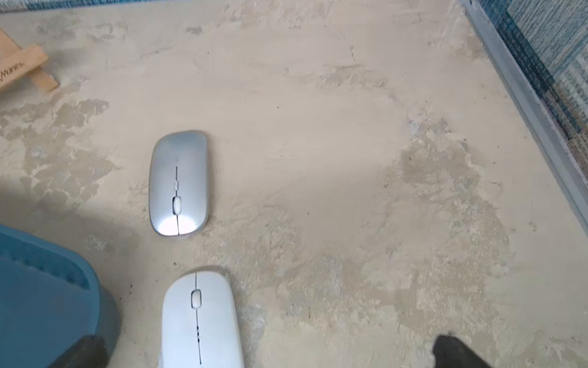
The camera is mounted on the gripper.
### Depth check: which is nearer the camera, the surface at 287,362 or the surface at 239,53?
surface at 287,362

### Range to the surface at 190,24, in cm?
45.6

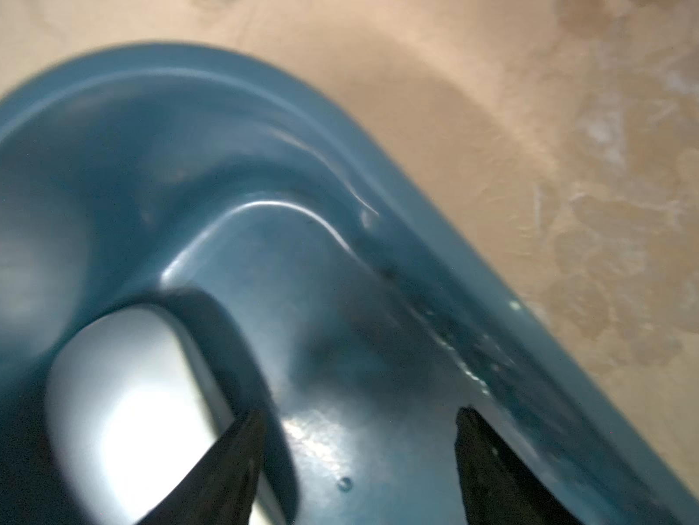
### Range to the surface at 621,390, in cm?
11.9

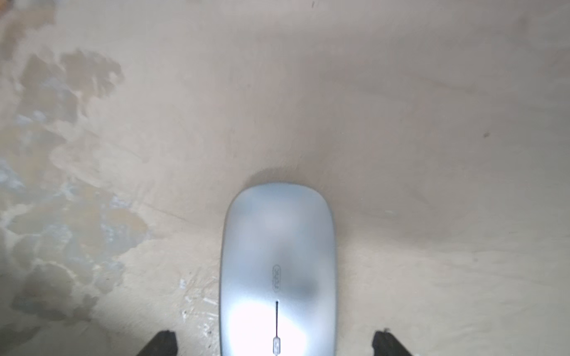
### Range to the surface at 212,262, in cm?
15.4

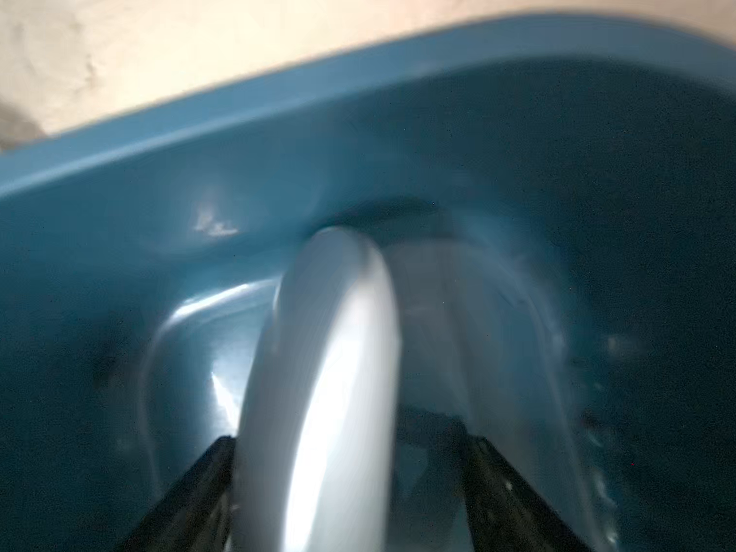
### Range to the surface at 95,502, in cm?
8.5

